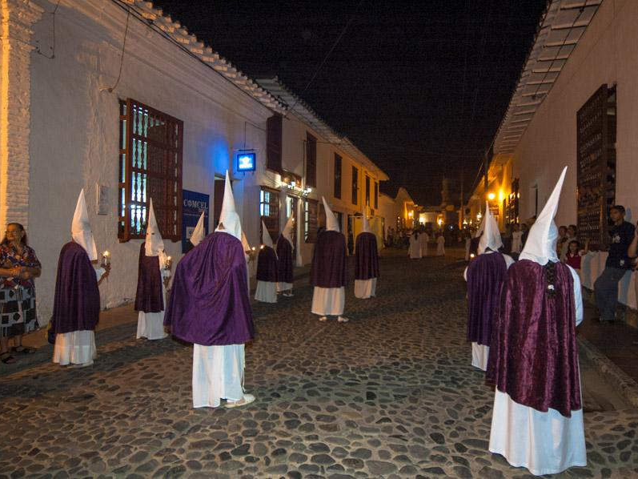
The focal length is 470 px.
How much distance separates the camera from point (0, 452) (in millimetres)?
3541

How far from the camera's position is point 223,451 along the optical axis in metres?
3.54

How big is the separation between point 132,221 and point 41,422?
5.69 metres

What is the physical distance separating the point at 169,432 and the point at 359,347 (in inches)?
128

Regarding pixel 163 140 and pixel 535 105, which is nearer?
pixel 163 140

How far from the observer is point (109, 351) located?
6438mm

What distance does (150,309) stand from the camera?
22.9ft

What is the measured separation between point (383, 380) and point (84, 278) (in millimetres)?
3769

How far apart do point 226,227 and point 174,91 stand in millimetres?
7205

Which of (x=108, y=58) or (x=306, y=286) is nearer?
(x=108, y=58)

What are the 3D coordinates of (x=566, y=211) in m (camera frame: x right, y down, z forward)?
(5.70, -0.64, 10.63)

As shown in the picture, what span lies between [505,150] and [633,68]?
13.6 meters

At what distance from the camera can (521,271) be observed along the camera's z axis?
10.7ft

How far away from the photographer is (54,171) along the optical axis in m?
7.51

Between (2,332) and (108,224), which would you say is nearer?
(2,332)

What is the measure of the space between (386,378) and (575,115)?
7.69 metres

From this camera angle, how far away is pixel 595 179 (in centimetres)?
820

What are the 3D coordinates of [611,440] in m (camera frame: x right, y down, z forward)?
(2.32, 1.59, 3.64)

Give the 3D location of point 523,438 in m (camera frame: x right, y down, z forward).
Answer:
(1.44, 1.39, 3.24)

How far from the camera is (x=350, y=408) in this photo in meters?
4.35

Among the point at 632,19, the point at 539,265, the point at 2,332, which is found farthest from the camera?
the point at 632,19

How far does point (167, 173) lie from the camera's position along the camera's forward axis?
10303mm

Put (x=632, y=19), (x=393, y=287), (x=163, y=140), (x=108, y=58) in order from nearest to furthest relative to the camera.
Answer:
(x=632, y=19) → (x=108, y=58) → (x=163, y=140) → (x=393, y=287)
